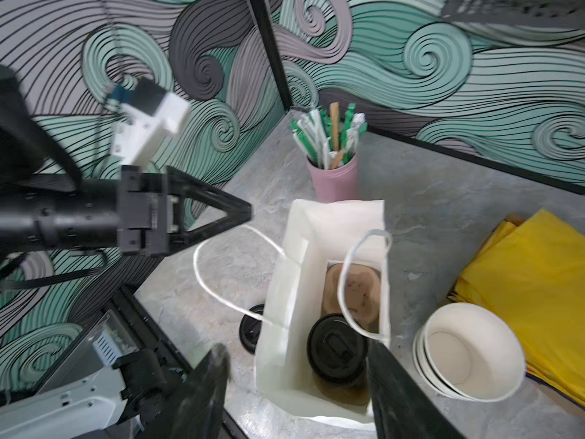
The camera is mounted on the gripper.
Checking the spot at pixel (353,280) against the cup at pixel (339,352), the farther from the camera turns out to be the spot at pixel (353,280).
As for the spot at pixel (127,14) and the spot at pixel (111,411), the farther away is the spot at pixel (127,14).
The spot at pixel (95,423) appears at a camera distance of 14 inches.
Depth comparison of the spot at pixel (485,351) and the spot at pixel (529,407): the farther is the spot at pixel (529,407).
